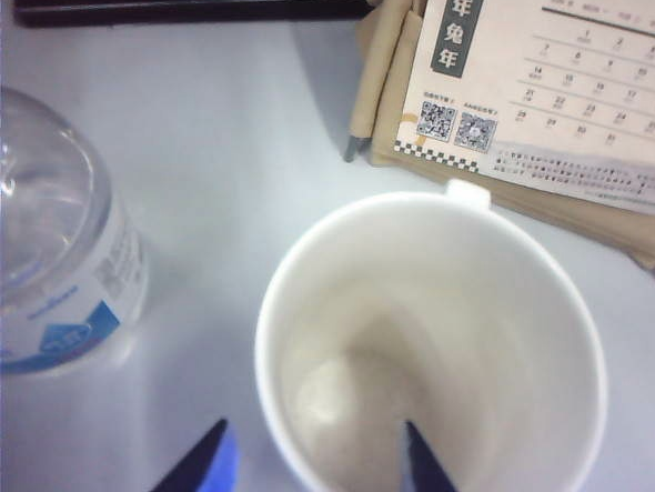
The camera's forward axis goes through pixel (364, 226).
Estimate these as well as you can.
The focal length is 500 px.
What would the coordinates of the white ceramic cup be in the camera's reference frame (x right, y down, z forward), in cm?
2.9, 3.6, 18.3
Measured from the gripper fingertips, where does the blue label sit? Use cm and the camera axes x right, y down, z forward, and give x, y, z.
-10.3, 0.4, 9.7
